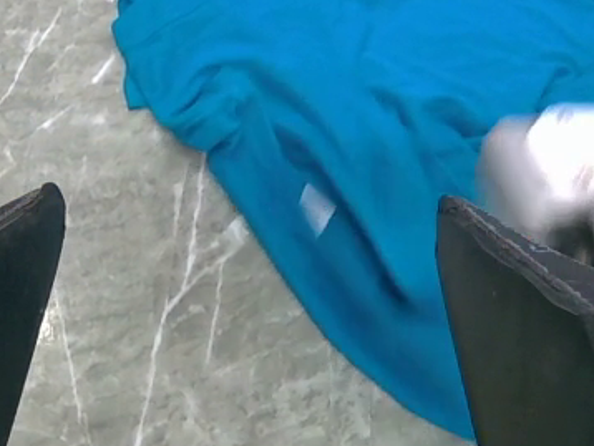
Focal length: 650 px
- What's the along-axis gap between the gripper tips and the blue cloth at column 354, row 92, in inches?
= 9.3
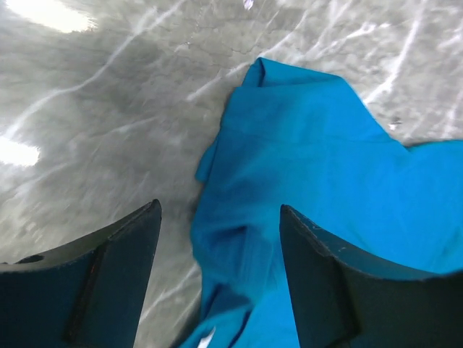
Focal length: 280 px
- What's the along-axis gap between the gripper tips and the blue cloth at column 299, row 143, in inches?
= 2.4
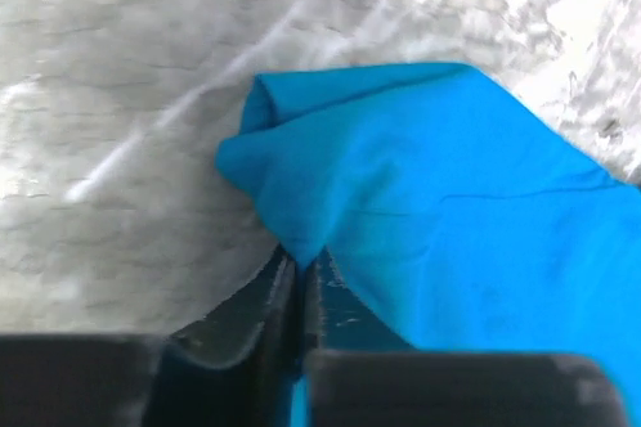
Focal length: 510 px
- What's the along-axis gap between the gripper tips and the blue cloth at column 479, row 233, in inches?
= 1.1
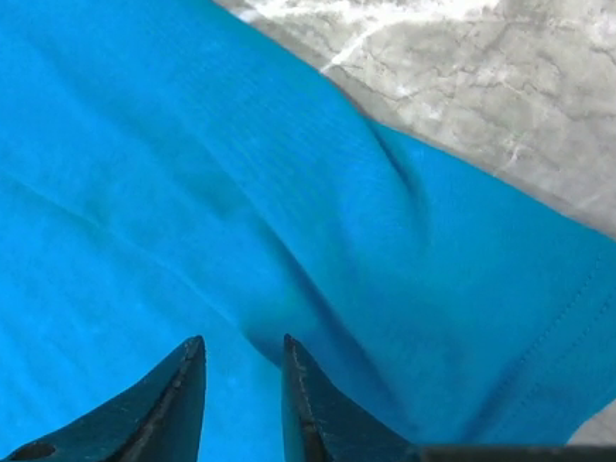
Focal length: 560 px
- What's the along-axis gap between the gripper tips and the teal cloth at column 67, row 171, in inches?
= 2.0
